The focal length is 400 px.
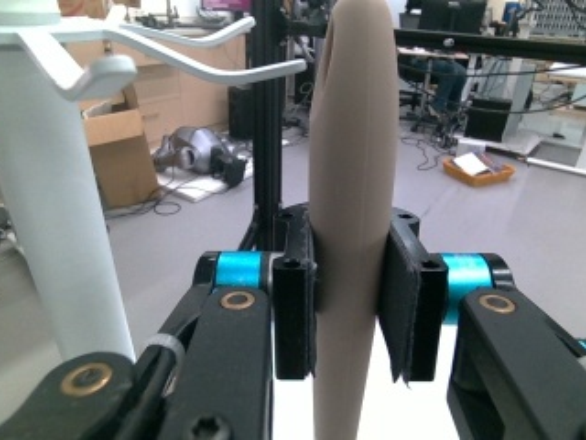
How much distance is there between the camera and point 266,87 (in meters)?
1.328

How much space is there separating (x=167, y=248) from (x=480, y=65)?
3569mm

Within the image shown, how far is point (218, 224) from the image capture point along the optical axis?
208.7 cm

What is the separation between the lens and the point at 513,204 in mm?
2410

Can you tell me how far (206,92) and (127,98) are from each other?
3.046ft

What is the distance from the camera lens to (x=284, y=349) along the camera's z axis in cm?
8.3

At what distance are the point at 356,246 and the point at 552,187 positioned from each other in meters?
3.131

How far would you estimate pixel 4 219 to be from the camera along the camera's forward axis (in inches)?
77.44

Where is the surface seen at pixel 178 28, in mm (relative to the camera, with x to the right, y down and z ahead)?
(-819, -1374, 2863)

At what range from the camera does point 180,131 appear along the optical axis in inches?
101.95

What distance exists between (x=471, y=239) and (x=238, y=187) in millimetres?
1368

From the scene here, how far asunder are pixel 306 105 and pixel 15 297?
9.744 feet

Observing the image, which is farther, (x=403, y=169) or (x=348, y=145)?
(x=403, y=169)

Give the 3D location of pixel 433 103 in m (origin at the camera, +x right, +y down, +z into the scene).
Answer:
(1.417, -1.175, 3.968)

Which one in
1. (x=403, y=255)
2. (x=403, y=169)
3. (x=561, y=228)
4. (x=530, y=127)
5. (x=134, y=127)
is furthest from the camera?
(x=530, y=127)

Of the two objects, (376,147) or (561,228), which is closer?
(376,147)

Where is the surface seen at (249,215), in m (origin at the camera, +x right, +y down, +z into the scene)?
(-0.234, -0.025, 2.191)

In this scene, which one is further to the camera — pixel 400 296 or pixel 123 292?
pixel 123 292

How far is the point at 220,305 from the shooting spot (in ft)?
0.234

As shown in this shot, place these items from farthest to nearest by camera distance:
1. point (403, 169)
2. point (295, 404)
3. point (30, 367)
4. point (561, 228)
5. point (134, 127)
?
point (403, 169) → point (561, 228) → point (134, 127) → point (30, 367) → point (295, 404)

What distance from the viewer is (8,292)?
1.595m

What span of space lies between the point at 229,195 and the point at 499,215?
158.3cm

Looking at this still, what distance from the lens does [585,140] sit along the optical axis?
2936 mm
